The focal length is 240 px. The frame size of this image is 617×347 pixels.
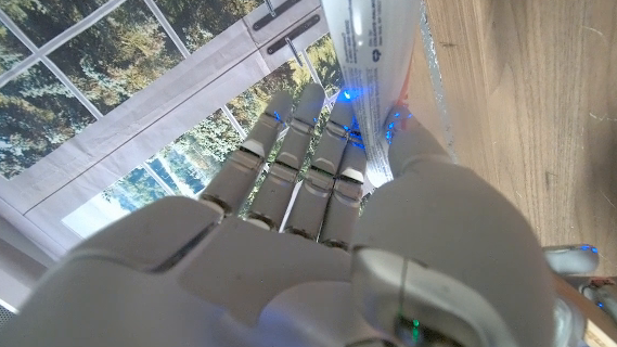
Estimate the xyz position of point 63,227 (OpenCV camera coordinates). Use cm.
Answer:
(-50.2, 10.2, 52.4)

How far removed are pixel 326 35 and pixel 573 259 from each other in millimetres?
506

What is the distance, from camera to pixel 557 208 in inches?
9.40

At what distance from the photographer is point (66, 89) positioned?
0.454 metres

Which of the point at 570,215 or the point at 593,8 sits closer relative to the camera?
the point at 593,8

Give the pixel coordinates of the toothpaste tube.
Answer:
(364, 48)

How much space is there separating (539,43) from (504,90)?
5.1cm

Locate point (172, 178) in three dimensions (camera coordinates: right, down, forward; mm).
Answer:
(-291, 10, 539)

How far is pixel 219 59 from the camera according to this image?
485 mm

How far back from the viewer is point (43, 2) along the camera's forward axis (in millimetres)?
412

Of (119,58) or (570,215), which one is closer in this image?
(570,215)

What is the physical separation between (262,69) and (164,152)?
0.847ft

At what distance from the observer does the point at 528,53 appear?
0.193m

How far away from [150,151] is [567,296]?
61.1cm

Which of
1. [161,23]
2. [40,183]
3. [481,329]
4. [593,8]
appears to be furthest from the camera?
[40,183]

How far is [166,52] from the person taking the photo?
0.465 meters

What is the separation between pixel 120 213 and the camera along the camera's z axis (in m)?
0.540

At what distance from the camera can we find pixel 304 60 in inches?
20.32
